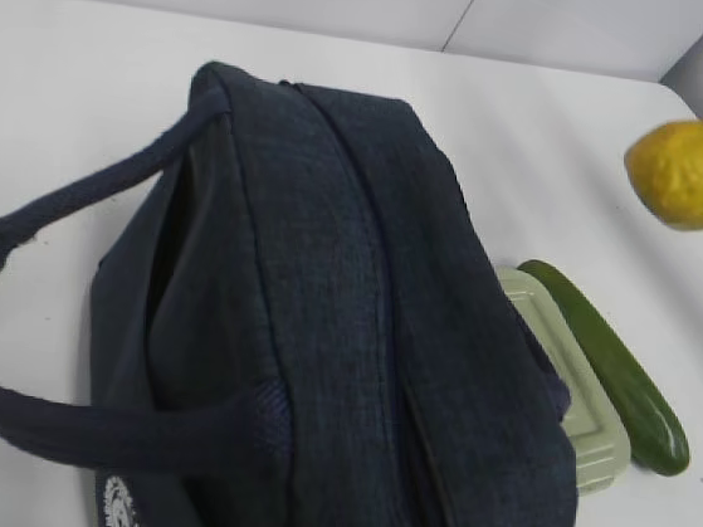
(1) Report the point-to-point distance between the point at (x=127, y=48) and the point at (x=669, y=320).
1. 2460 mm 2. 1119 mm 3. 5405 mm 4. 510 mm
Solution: 4
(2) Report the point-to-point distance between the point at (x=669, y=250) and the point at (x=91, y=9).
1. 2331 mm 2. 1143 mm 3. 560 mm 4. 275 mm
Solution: 3
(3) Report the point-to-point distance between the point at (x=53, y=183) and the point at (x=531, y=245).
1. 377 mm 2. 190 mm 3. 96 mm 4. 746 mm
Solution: 1
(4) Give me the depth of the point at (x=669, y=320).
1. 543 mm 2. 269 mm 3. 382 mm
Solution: 1
